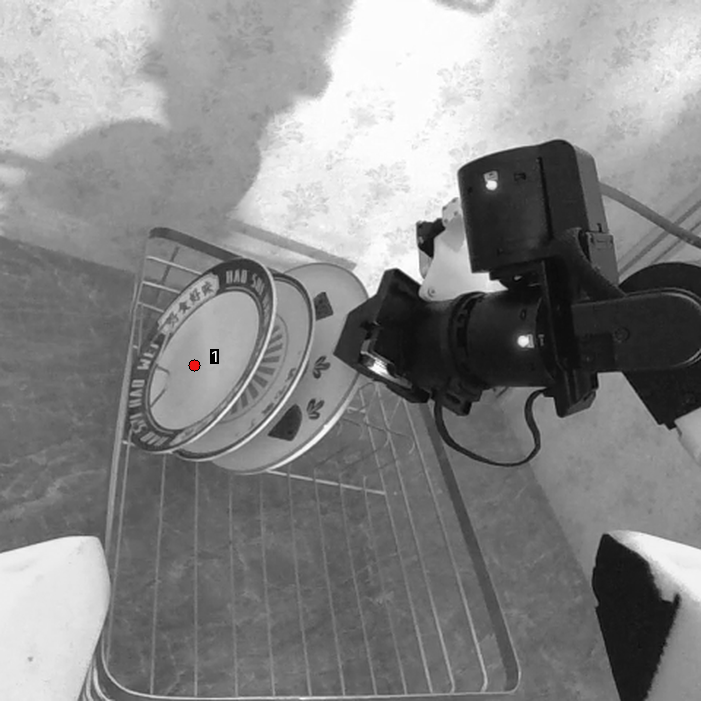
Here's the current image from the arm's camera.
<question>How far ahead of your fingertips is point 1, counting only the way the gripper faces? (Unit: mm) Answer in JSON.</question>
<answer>{"estimate_mm": 363}</answer>
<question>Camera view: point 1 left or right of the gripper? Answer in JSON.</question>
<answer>{"estimate": "left"}</answer>
